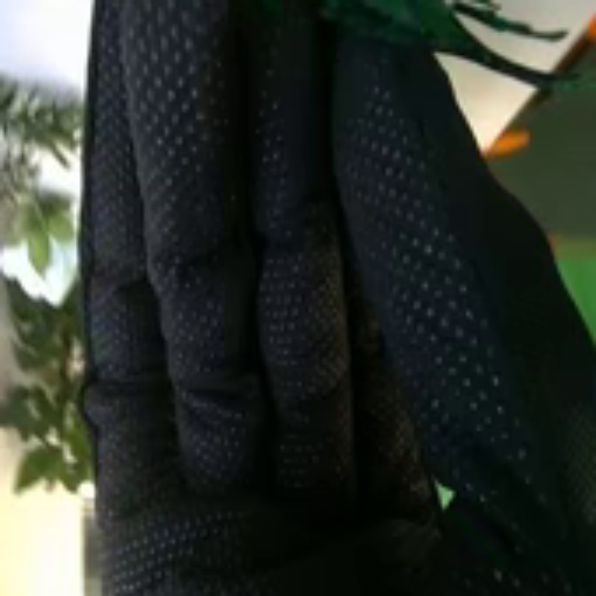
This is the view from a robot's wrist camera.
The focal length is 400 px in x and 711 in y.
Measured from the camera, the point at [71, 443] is 110.1 in away.
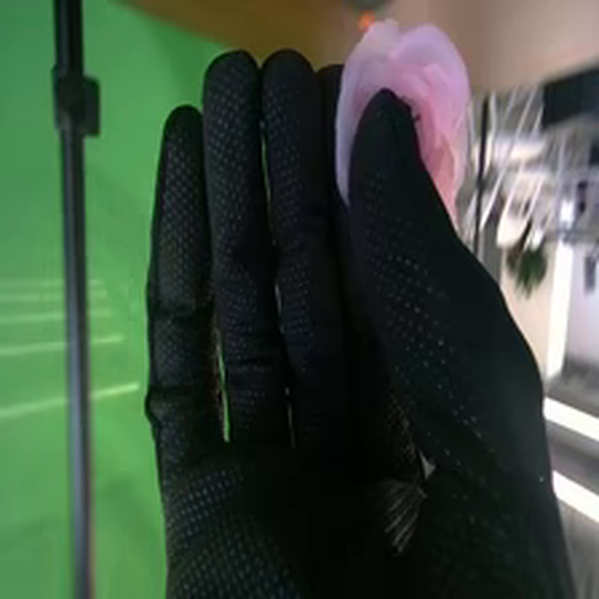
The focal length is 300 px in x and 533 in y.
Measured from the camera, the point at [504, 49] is 12.5 in away.
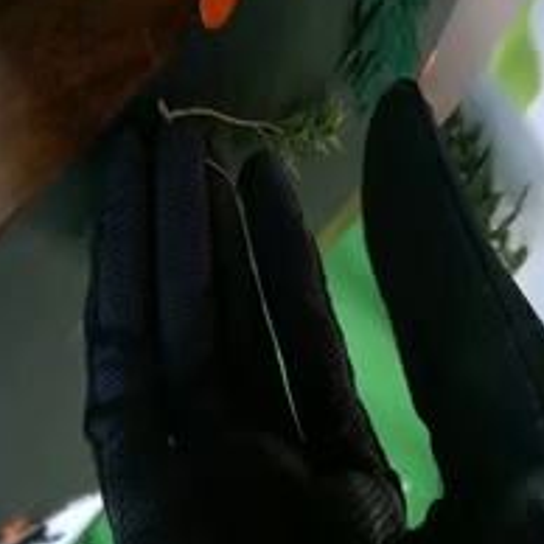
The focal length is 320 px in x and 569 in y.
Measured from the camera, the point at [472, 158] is 99.3 in away.
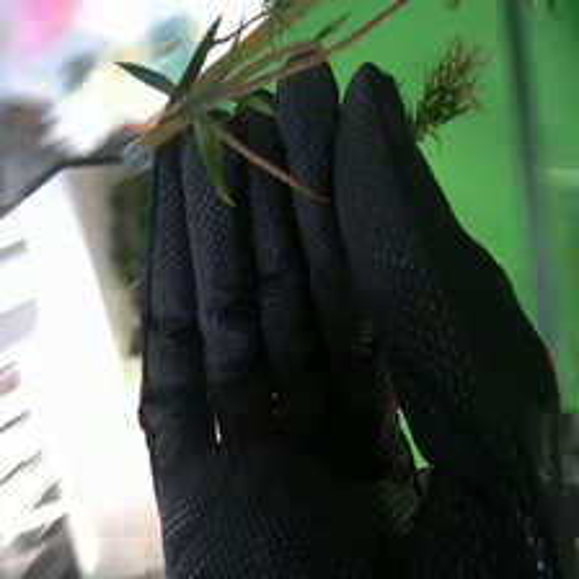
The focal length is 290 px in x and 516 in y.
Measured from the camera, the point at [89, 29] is 9.6 in away.
